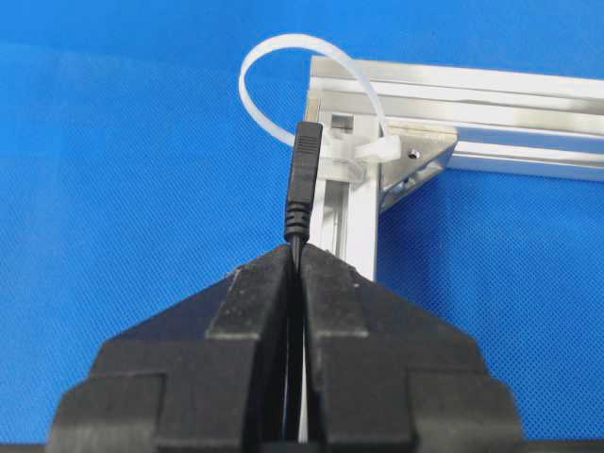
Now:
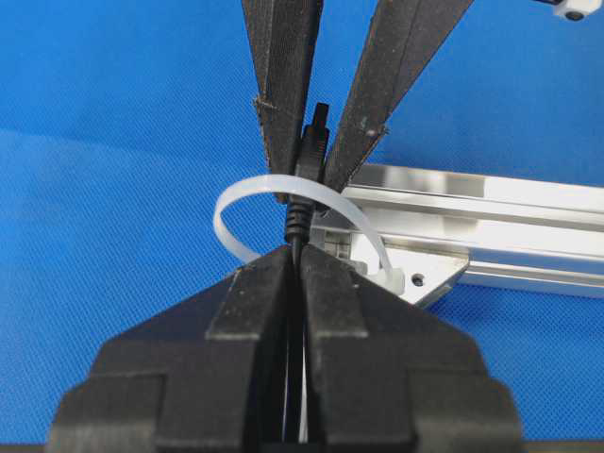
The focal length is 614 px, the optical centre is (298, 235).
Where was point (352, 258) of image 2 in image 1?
[354, 135]
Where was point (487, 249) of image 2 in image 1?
[473, 128]
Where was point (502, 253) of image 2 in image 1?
[486, 132]
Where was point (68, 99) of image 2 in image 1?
[100, 20]
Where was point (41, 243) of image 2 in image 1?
[81, 140]
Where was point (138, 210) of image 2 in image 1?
[165, 112]
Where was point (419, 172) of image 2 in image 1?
[414, 66]
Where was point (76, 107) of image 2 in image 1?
[107, 26]
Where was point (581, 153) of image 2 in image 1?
[563, 60]
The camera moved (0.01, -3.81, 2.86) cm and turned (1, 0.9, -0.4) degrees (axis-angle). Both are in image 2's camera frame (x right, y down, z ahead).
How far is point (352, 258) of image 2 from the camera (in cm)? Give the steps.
In image 1: (354, 135)
Lens distortion: small
Corrected for the turn = (354, 135) rotated by (-1, -0.9, 0.4) degrees = (345, 146)
Shift in y = 146 − 258 = -112 px
Pixels from centre = 146 − 235 = -89 px
Depth = (focal length × move down − pixels from centre × move ahead) ÷ shift = (614 × (-3.81) − (-89) × 2.86) ÷ (-112) = (-2339.34 − (-254.54)) ÷ (-112) = -2084.8 ÷ (-112) = 18.6 cm
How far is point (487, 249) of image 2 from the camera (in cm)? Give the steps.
In image 1: (473, 128)
Lens distortion: small
Corrected for the turn = (473, 128) rotated by (-1, -0.9, 0.4) degrees = (463, 141)
Shift in y = 141 − 249 = -108 px
Pixels from centre = 141 − 235 = -94 px
Depth = (focal length × move down − pixels from centre × move ahead) ÷ shift = (614 × (-3.81) − (-94) × 2.86) ÷ (-108) = (-2339.34 − (-268.84)) ÷ (-108) = -2070.5 ÷ (-108) = 19.2 cm
